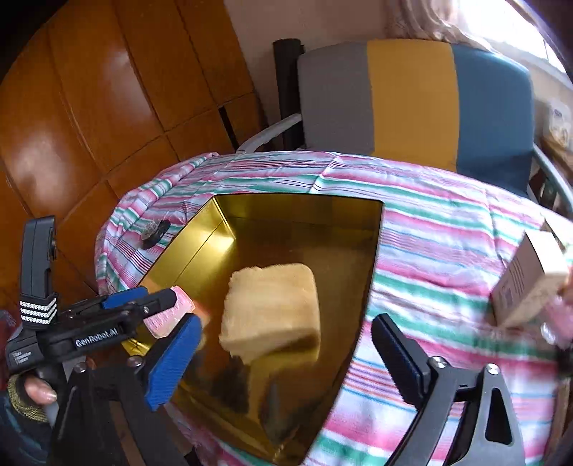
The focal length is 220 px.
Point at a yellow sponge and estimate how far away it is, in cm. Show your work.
Location: (272, 308)
Opposite edges: (221, 318), (319, 309)
Apparent size = √((319 - 221)² + (318 - 309)²) = 98 px
Physical size ≈ 7.3 cm
Distance = focal length × physical size / apparent size = 220 × 7.3 / 98 = 16.4 cm
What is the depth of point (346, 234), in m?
0.276
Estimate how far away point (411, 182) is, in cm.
32.6
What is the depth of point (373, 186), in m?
0.340
